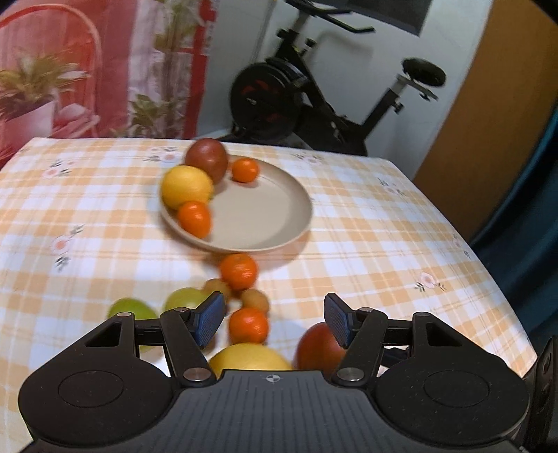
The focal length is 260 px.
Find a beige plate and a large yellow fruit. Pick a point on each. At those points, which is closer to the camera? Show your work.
Beige plate: pixel (264, 214), depth ≈ 33.5 cm
Large yellow fruit: pixel (185, 183), depth ≈ 26.9 cm
Comparison: 26.9 < 33.5
Closer to the camera: large yellow fruit
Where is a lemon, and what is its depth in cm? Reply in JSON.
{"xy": [248, 360], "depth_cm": 14.3}
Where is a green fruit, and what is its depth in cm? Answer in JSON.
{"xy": [140, 308], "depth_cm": 17.2}
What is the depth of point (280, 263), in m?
0.289
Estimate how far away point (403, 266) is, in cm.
33.3
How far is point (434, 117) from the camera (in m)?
1.056
